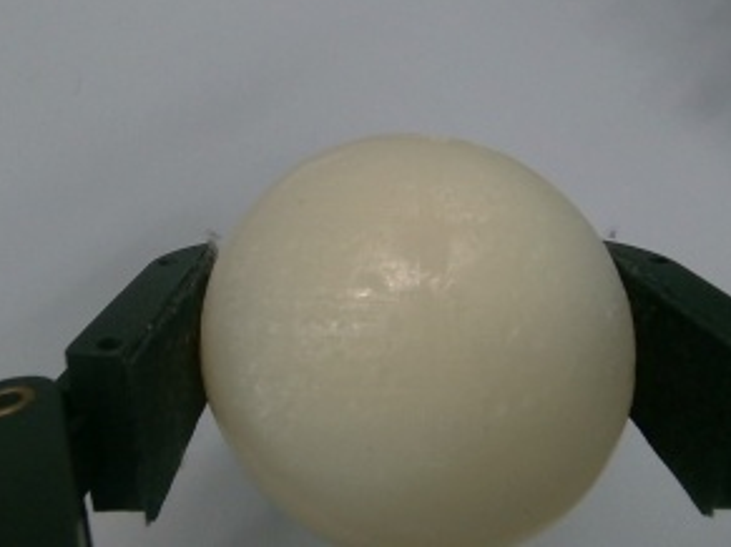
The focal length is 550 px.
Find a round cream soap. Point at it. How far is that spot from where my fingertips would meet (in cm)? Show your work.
Where the fingertips would meet: at (398, 277), depth ≈ 11.2 cm
Round cream soap: at (418, 329), depth ≈ 6.8 cm
Forward = object depth - fingertip depth = 6.8 - 11.2 = -4.4 cm
Right of the fingertips ≈ -0.2 cm
Down from the fingertips ≈ 0.4 cm
Total distance = sqrt(forward^2 + right^2 + down^2) = sqrt((-4.4)^2 + (-0.2)^2 + 0.4^2) = 4.4 cm
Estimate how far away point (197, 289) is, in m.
0.08
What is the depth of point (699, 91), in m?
0.21
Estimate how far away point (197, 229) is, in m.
0.17
